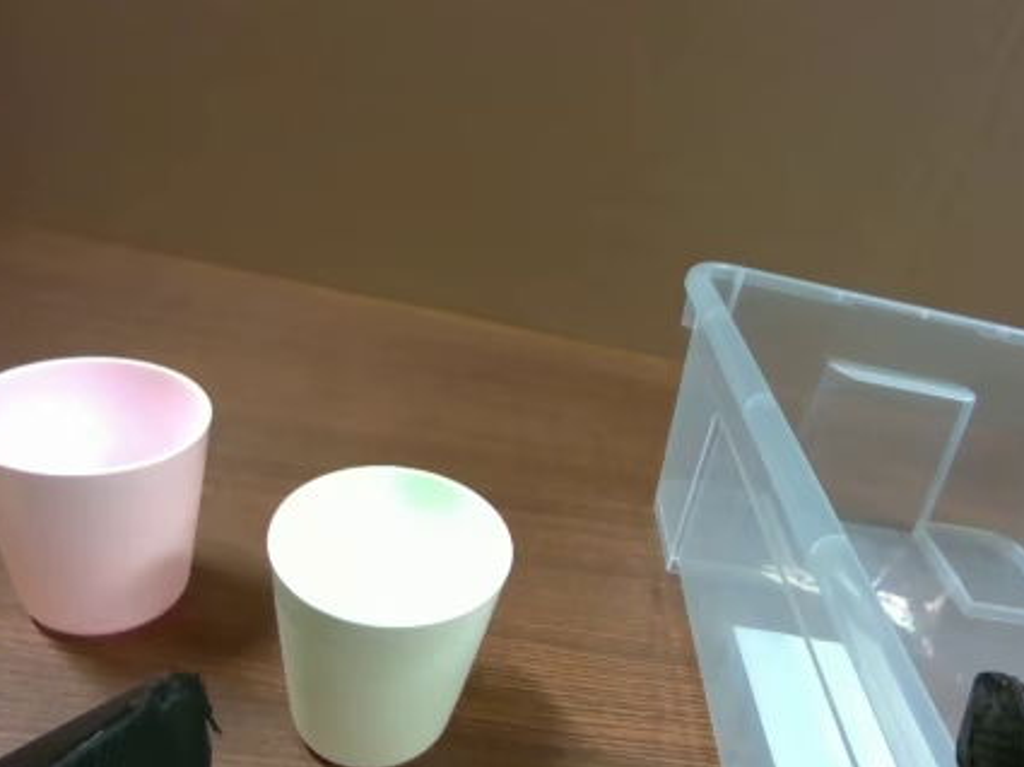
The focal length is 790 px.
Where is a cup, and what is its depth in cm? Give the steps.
Location: (83, 430)
Edge pixels: (81, 358), (81, 633)
Size in pixels = 633 - 358 = 275 px
True size ≈ 10.2 cm
Depth = focal length * true size / size in pixels = 790 * 10.2 / 275 = 29.3 cm
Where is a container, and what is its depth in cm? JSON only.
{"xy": [960, 500], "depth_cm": 47.6}
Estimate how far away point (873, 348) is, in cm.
44.0
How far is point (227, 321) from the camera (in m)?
0.521
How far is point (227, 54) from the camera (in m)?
0.518
